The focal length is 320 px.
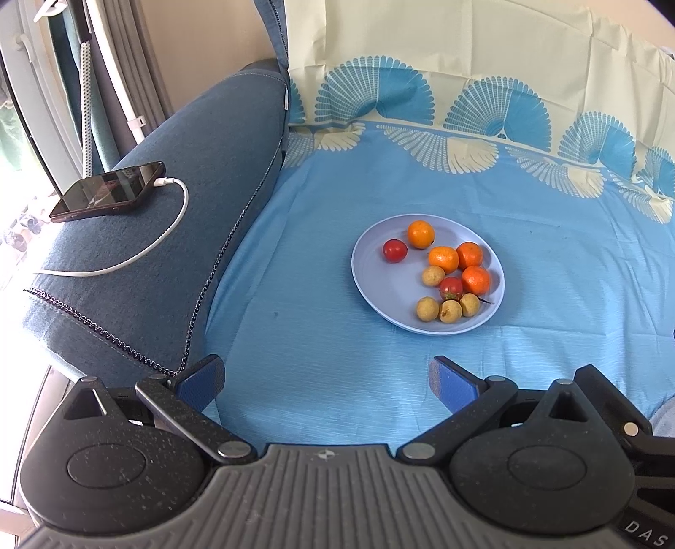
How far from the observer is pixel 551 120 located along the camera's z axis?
0.519 metres

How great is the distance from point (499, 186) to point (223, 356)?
1.744ft

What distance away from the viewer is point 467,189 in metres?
0.498

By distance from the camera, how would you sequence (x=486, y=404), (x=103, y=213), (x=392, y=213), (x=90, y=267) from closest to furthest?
(x=486, y=404) → (x=90, y=267) → (x=103, y=213) → (x=392, y=213)

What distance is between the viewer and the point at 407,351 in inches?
12.82

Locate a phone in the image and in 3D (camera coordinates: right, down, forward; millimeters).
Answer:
(107,196), at (-237, -92, 265)

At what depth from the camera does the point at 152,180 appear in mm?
276

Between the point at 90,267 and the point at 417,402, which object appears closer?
the point at 90,267

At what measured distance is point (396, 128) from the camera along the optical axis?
0.591 meters

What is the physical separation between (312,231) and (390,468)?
1.353 ft

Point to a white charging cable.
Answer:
[141,254]

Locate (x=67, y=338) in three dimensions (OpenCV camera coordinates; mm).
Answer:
(-213, 45, 186)

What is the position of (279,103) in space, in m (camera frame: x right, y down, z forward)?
(-0.102, -0.362, 0.556)

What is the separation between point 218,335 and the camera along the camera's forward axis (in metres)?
0.352

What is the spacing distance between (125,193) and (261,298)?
204mm

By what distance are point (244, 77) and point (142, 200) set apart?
1.515 ft

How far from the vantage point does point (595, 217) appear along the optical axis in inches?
17.39

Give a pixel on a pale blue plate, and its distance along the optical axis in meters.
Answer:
(371,270), 0.388 meters

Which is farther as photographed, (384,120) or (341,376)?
(384,120)

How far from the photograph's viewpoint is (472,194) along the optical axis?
1.606 feet
